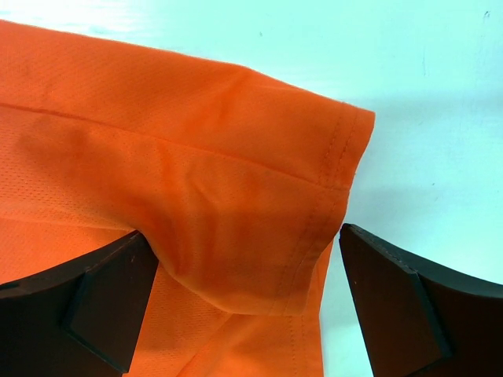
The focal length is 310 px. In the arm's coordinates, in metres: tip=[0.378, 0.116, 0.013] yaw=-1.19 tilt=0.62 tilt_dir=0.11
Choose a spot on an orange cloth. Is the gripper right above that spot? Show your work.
Orange cloth: pixel (228, 162)
Going straight down, the gripper lands at: (248, 230)
Offset right in the picture ≈ -0.009 m
Offset up in the picture ≈ 0.034 m
Picture right, in the arm's axes = (cos(yaw), sin(yaw)) = (cos(-1.19), sin(-1.19)) = (0.372, -0.928)
Picture up, in the arm's axes = (-sin(yaw), cos(yaw)) = (0.928, 0.372)
Move = offset right × picture right + offset up × picture up = -0.009 × (0.372, -0.928) + 0.034 × (0.928, 0.372) = (0.028, 0.021) m
New position = tip + move = (0.378, 0.116) + (0.028, 0.021) = (0.406, 0.137) m
Distance to move = √(0.028² + 0.021²) = 0.035 m
Lined up (within 0.02 m)? 0.035 ≥ 0.02, so no
